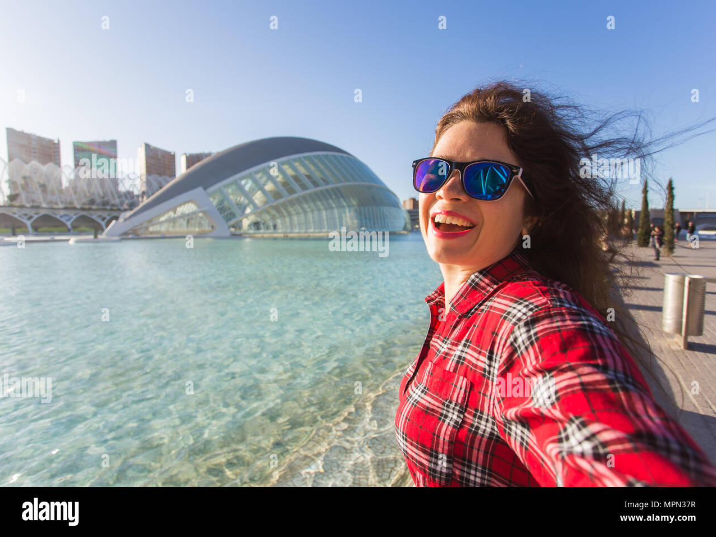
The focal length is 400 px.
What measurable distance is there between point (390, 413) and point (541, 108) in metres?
3.44

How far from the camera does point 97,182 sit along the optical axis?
79.0 m

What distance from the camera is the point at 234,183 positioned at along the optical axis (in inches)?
1476

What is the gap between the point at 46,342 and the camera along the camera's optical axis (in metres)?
6.59

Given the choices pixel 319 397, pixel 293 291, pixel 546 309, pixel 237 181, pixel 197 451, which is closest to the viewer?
pixel 546 309

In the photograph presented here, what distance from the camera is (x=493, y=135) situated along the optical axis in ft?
4.01

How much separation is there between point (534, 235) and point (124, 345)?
681cm

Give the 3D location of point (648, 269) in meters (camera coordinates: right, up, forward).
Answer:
(9.81, -0.05, 13.42)

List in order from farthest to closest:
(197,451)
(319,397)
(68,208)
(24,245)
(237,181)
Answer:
1. (68,208)
2. (237,181)
3. (24,245)
4. (319,397)
5. (197,451)

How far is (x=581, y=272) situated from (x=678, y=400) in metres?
3.44

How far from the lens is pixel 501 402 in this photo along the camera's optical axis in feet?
2.75

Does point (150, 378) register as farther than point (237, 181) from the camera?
No

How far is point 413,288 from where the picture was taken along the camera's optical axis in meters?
11.5

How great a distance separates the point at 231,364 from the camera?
5644 millimetres

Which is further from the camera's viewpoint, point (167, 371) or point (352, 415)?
point (167, 371)

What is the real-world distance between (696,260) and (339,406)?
1797cm

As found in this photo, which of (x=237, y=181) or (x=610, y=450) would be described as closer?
(x=610, y=450)

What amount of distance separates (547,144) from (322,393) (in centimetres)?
409

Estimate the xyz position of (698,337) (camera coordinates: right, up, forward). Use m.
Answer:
(4.76, -0.97, 5.57)

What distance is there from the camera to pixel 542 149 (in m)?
1.20

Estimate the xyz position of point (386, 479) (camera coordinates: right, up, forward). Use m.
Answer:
(0.21, -1.55, 2.93)

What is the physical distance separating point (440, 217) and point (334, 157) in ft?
145

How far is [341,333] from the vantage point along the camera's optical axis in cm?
712
